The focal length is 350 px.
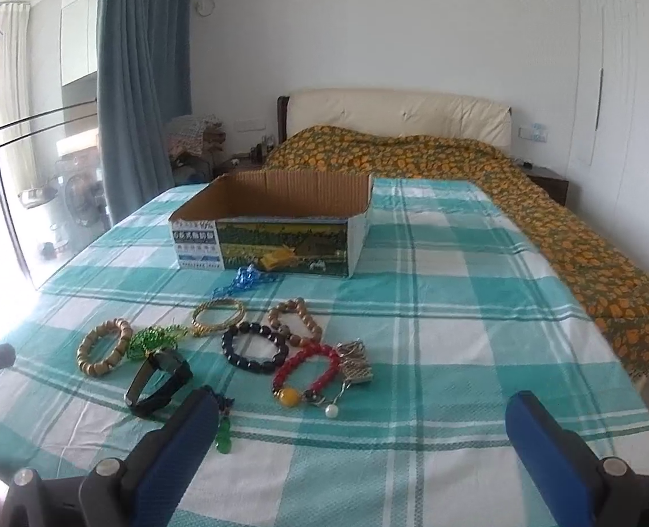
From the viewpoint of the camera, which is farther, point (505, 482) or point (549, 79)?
point (549, 79)

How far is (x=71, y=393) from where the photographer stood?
290mm

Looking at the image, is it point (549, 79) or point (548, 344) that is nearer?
point (548, 344)

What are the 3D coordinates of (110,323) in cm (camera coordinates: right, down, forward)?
(-27.5, 7.0, 38.3)

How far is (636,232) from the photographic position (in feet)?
5.049

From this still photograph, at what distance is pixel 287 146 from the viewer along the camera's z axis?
7.575 ft

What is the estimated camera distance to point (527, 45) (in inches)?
79.09

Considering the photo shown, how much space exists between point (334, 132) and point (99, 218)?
5.387 feet

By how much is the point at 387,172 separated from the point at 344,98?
75.2 centimetres

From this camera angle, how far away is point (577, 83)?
2.040 m

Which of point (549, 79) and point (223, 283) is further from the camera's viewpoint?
point (549, 79)

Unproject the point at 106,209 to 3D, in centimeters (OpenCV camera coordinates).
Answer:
(-134.6, -34.9, 184.2)

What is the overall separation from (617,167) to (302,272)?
2439 mm

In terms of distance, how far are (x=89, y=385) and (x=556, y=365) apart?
49.6 cm

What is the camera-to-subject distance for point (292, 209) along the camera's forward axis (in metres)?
0.646

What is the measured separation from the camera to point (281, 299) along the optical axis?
432 mm

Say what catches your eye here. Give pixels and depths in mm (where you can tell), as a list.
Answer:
- orange patterned cover (538, 191): 1721 mm
- black watch (158, 385)
- metal charm (355, 368): 305 mm
- open cardboard box (275, 231): 451 mm
- brown bead bracelet (295, 325)
- chunky wooden bracelet (104, 348)

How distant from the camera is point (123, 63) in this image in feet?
4.985
